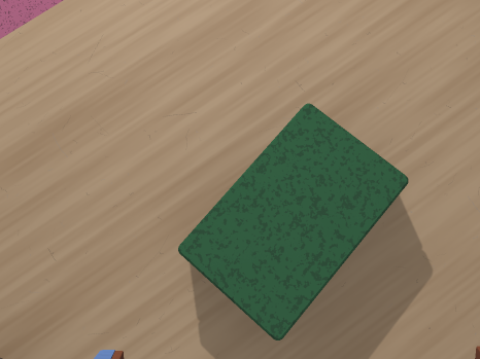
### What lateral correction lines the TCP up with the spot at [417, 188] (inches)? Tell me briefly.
Something like 3 in to the right.

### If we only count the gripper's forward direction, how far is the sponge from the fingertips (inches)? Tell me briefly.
About 4 in along the axis.

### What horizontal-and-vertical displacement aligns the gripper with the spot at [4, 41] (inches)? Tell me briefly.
Roughly 6 in to the left and 3 in up.

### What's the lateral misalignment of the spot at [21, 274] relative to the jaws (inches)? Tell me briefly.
Something like 5 in to the left.

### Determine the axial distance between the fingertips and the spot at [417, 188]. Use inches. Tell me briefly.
5 in forward.

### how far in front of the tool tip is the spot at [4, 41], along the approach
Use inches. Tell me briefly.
Approximately 8 in.

